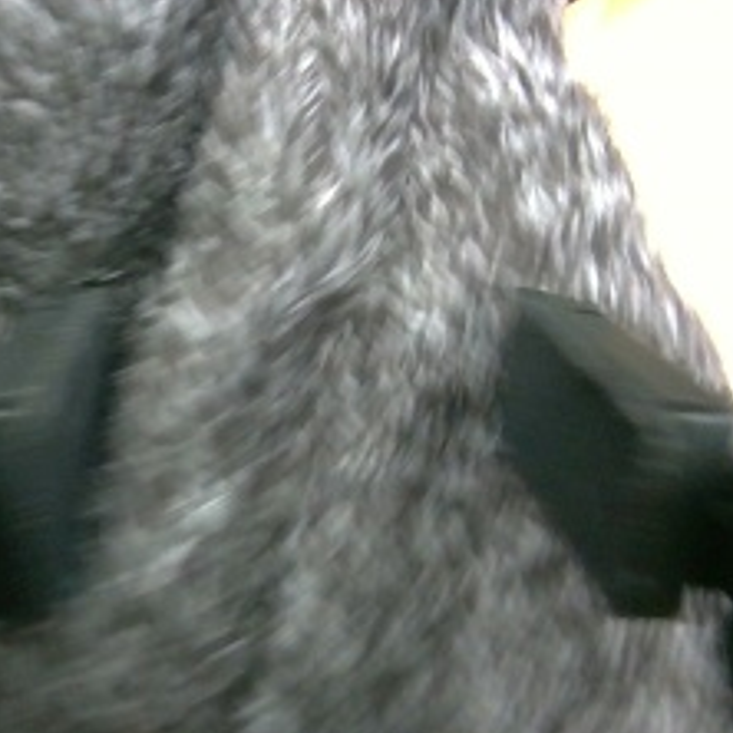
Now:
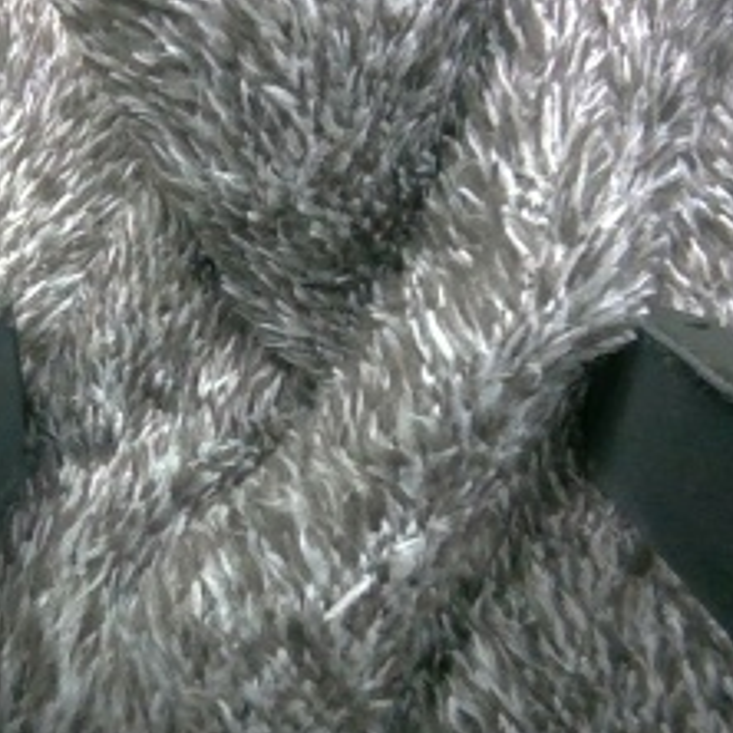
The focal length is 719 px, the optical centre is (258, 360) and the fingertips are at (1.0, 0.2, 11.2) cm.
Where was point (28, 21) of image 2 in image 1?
out of view
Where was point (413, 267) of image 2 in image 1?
[178, 257]
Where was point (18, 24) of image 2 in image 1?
out of view
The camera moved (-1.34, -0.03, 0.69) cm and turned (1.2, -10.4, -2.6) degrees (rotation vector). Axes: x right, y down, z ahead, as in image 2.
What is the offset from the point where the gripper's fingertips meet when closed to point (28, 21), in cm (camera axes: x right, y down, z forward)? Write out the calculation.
Same point in image 1: out of view, so can't triangulate
Depth by eye ≈ 11.4 cm
Right of the camera = (x - centre x) × depth / focal length = (28 - 258) × 11.4 / 719 = -3.6 cm
Down from the camera = (y - centre y) × depth / focal length = (21 - 360) × 11.4 / 719 = -5.4 cm
From the fingertips = (right, down, depth) - fingertips = (-3.6, -5.4, 11.4) - (1.0, 0.2, 11.2) = (-4.6, -5.6, 0.2) cm
If I closed now, would that point be between the fingertips? no
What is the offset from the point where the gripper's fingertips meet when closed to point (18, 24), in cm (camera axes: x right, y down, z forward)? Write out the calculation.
Same point in image 1: out of view, so can't triangulate
Depth by eye ≈ 11.4 cm
Right of the camera = (x - centre x) × depth / focal length = (18 - 258) × 11.4 / 719 = -3.8 cm
Down from the camera = (y - centre y) × depth / focal length = (24 - 360) × 11.4 / 719 = -5.3 cm
From the fingertips = (right, down, depth) - fingertips = (-3.8, -5.3, 11.4) - (1.0, 0.2, 11.2) = (-4.8, -5.5, 0.2) cm
If I closed now, would that point be between the fingertips? no
